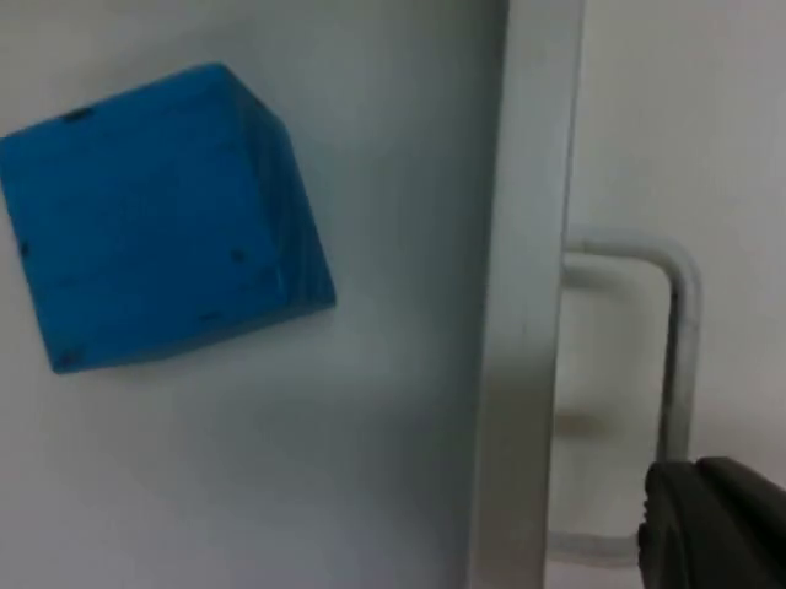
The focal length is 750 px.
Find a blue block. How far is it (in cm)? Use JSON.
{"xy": [156, 201], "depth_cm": 15.5}
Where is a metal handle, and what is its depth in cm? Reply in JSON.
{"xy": [587, 549], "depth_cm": 18.6}
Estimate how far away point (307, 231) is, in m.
0.191
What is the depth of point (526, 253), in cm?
12.3
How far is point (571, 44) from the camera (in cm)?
12.5
